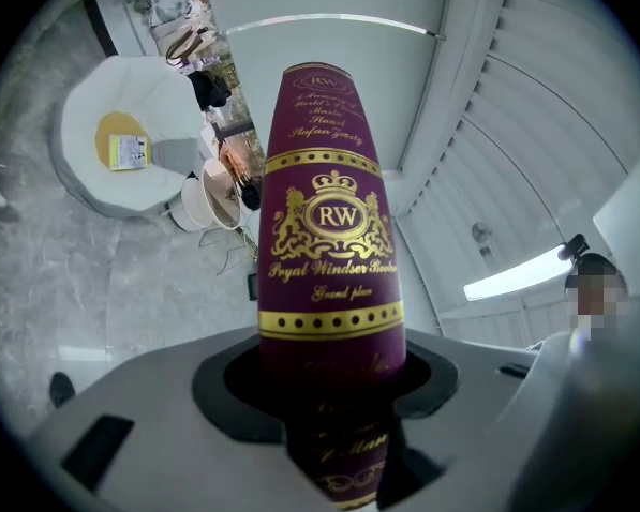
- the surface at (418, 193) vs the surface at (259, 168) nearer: surface at (259, 168)
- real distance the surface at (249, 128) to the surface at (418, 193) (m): 2.33
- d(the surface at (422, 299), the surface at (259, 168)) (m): 2.96
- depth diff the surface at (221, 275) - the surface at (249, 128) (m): 0.49
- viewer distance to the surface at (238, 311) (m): 1.77
